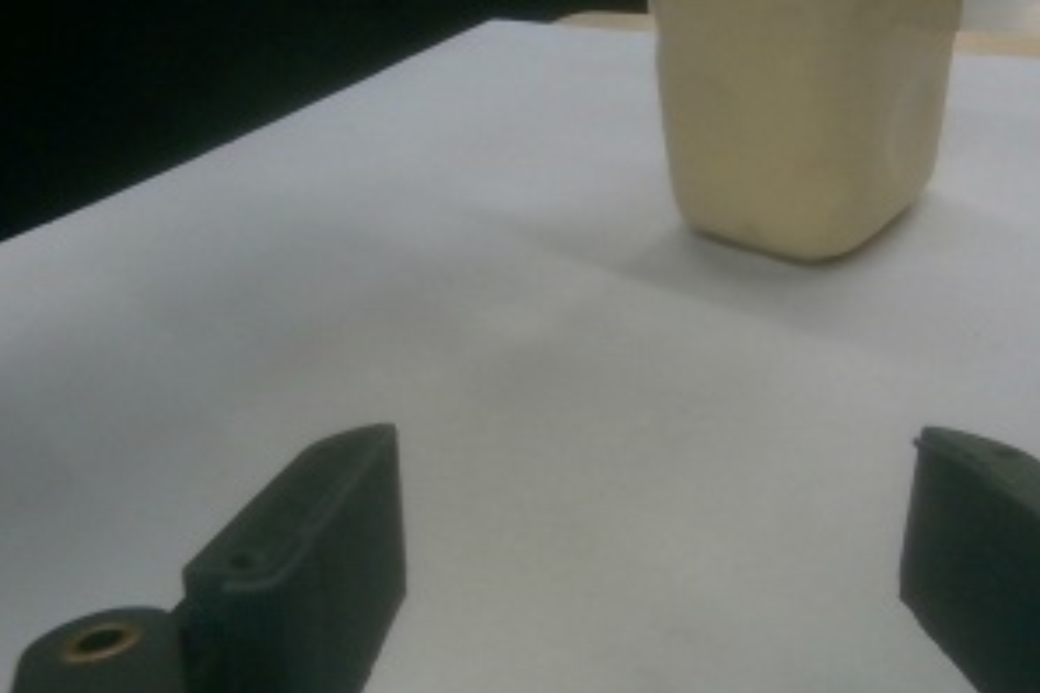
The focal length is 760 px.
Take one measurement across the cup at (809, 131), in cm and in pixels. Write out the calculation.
Real size: about 9.8 cm
Opposite edges: (667, 131), (940, 131)
Apparent size = 940 - 667 = 273 px
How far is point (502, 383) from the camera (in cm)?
26.1
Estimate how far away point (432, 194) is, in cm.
38.9
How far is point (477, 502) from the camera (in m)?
0.222
